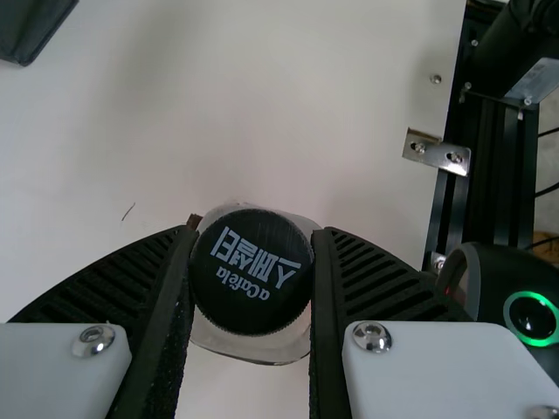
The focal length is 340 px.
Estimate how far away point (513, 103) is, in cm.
38.6
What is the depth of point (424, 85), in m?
0.39
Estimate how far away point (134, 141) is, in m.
0.34
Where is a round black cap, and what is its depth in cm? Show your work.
Position in the image: (251, 261)
Opposite edges: (248, 334), (252, 209)
Size in the image = √((252 − 248)² + (334 − 209)²) = 125 px
Actual size ≈ 3.9 cm
Depth = focal length × actual size ÷ size in the image = 340 × 3.9 ÷ 125 = 10.6 cm
